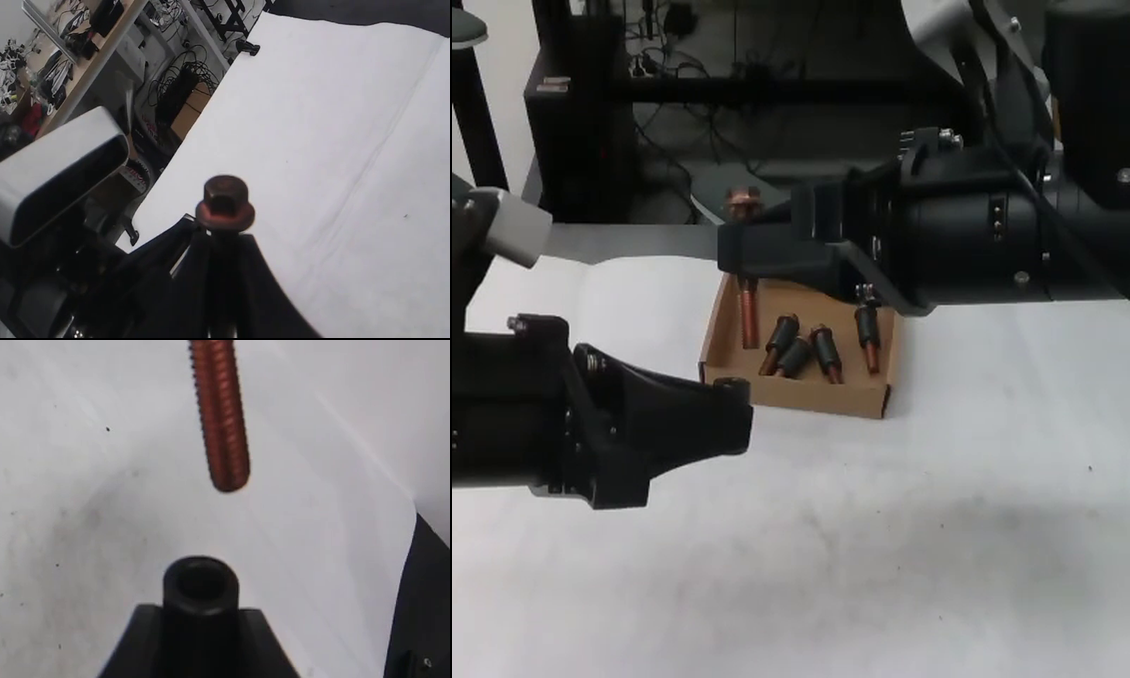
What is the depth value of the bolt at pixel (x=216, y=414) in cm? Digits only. 9.1
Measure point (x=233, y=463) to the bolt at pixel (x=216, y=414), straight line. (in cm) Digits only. 0.9
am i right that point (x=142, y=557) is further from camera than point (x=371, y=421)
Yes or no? No
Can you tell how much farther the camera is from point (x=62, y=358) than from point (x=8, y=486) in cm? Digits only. 8.1
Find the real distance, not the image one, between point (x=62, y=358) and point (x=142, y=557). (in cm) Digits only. 18.0
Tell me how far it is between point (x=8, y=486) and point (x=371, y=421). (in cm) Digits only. 39.5
